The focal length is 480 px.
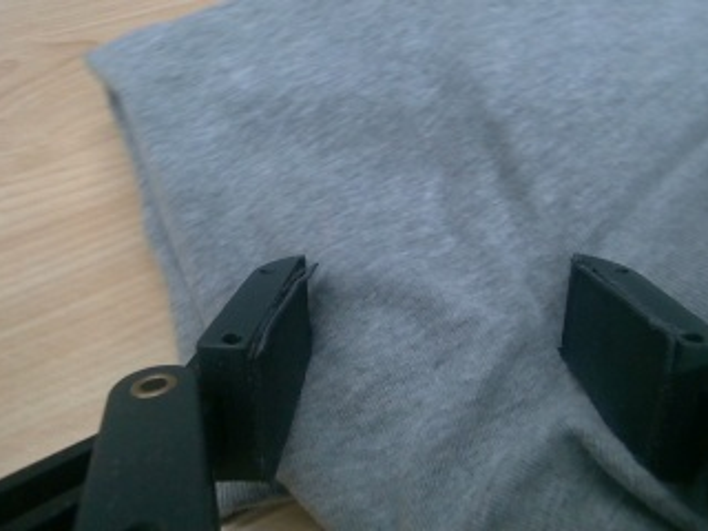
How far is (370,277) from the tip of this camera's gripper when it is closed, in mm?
22

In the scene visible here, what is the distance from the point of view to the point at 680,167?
0.113 m

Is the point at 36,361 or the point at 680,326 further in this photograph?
the point at 36,361

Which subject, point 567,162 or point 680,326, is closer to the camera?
point 680,326

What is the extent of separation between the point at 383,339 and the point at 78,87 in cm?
13.9

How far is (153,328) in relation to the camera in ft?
0.378

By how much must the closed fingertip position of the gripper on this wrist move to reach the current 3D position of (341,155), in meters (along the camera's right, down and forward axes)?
(-0.021, -0.034, 0.004)

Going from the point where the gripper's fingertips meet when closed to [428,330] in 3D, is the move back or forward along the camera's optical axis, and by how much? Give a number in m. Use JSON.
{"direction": "back", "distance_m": 0.020}

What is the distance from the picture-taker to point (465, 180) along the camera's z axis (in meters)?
0.111

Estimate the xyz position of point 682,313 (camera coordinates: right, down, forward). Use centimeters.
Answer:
(5.1, 0.7, 7.0)

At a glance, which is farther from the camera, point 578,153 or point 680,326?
point 578,153

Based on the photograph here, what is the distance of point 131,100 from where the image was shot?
0.138m

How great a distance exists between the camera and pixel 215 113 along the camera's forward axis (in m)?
0.126

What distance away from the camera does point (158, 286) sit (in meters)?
0.118

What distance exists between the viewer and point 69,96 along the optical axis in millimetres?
161

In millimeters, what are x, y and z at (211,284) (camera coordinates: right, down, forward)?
(-28, 4, 98)

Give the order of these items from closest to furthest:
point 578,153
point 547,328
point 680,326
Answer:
point 680,326
point 547,328
point 578,153

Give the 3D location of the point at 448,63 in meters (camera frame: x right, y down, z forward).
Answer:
(0.027, -0.058, 0.135)

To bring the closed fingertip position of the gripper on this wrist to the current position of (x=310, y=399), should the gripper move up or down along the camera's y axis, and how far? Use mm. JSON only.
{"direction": "down", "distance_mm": 17}

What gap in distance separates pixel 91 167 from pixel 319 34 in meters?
0.079

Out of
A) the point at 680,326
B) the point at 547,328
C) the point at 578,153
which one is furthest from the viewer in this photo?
the point at 578,153

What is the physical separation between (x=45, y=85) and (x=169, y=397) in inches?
5.77

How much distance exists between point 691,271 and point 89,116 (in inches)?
6.75

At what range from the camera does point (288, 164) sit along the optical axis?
0.375 feet

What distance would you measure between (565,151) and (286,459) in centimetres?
9.3

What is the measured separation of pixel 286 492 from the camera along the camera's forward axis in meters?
0.084
